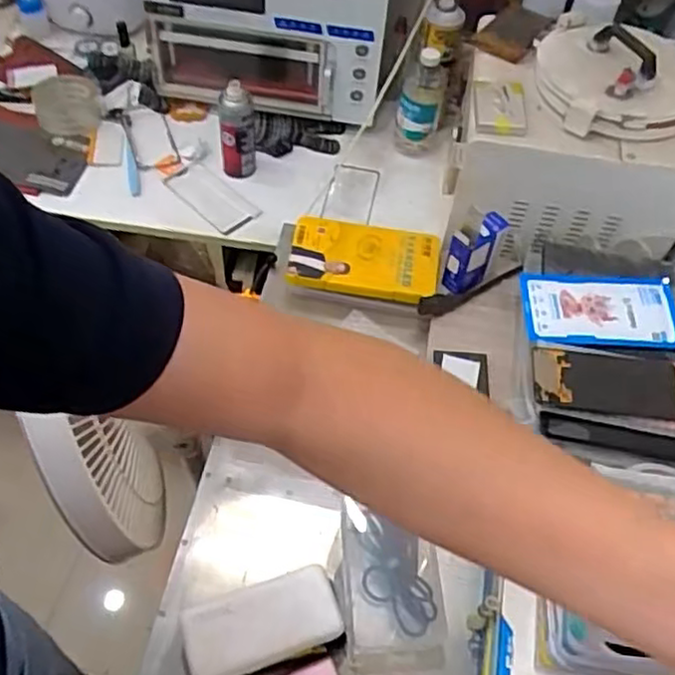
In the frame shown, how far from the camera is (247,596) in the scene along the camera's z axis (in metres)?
0.636

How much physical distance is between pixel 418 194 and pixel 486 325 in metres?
0.302

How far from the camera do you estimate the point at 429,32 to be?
1051 mm

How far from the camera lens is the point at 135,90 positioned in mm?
1137

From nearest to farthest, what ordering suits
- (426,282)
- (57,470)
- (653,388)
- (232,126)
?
1. (57,470)
2. (653,388)
3. (426,282)
4. (232,126)

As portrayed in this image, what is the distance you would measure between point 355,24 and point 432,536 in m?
0.857

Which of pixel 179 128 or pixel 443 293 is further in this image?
pixel 179 128

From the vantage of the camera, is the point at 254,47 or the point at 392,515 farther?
the point at 254,47

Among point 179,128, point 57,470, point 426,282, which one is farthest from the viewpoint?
point 179,128

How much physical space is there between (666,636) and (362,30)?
91.9 cm

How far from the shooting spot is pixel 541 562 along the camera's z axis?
31.1 centimetres

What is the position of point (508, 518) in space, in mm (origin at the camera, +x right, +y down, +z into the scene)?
(77, 82, 313)

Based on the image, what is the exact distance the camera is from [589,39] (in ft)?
2.978

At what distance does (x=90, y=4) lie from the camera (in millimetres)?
1136

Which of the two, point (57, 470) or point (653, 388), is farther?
point (653, 388)

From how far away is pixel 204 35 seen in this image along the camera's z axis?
104.4cm

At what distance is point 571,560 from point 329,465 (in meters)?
0.123

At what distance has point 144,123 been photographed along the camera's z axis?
1113 mm

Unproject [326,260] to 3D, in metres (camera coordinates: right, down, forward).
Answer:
(-0.015, -0.099, 0.885)

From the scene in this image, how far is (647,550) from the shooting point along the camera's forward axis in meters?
0.289

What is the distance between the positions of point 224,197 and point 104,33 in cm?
39.7

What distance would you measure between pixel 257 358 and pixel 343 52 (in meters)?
0.822

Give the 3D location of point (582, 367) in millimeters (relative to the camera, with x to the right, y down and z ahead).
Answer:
(269, 33, 760)
